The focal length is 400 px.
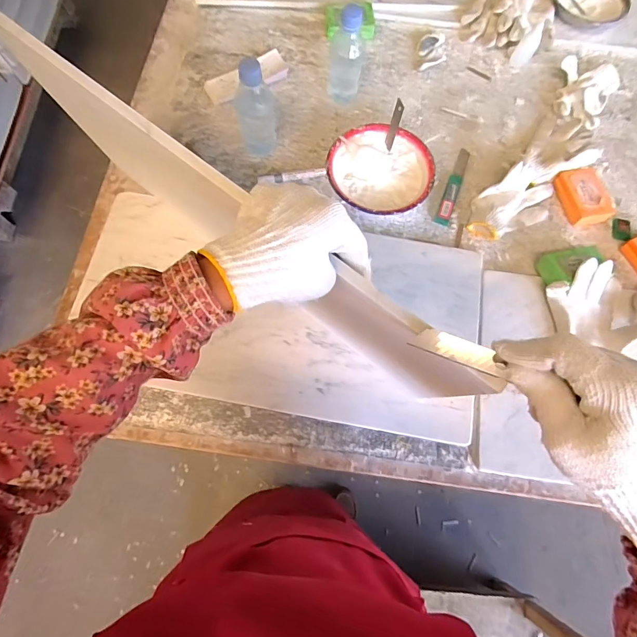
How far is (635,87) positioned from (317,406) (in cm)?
90.1

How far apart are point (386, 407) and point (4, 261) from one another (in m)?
1.67

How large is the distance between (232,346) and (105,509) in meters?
1.05

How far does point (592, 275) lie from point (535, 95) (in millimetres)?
413

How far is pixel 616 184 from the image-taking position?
73.9cm

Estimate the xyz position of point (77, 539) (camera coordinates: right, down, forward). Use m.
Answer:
(-0.758, 0.696, 1.268)

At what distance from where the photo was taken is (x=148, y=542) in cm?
126.3

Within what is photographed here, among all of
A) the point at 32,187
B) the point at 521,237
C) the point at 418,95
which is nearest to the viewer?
the point at 521,237

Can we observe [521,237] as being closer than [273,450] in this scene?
No

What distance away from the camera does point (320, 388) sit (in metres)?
0.59

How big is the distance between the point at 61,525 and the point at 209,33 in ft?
4.70

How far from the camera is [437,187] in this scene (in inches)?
27.96

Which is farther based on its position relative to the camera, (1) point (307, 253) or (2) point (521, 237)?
(2) point (521, 237)

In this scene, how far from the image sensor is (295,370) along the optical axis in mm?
590

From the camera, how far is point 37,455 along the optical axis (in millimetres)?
234

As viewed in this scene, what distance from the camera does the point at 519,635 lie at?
1.04m

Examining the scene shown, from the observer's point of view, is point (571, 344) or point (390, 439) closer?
point (571, 344)

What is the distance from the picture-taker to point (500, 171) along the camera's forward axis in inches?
28.27

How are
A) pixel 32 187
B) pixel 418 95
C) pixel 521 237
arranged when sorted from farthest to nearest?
pixel 32 187
pixel 418 95
pixel 521 237

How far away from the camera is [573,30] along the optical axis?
0.83m

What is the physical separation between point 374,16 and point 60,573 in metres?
1.70

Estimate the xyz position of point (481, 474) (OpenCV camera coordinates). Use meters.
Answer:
(0.230, 0.221, 0.570)

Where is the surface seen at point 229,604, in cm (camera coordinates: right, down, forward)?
(-6.2, 19.7, 27.8)
